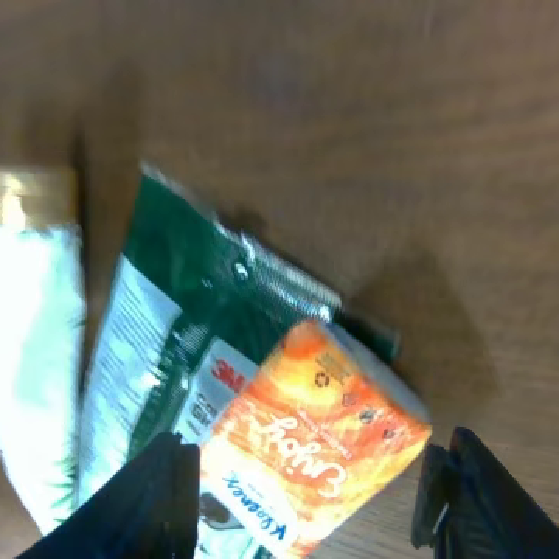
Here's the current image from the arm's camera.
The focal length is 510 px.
If you read the image row by row starting at the bottom edge, which of the green packet @ 210,295 or the orange packet @ 320,432 comes up first? The orange packet.
A tray lid slides in from the camera's right side. Which is hidden last: the green packet @ 210,295 or the orange packet @ 320,432? The green packet.
Going from the bottom of the image toward the top, which do you get to later: the green packet @ 210,295 or the orange packet @ 320,432? The green packet.
To push the orange packet @ 320,432 toward the green packet @ 210,295, should I put my hand on the right or left side of the orange packet @ 320,432, as seen from the camera? Right.
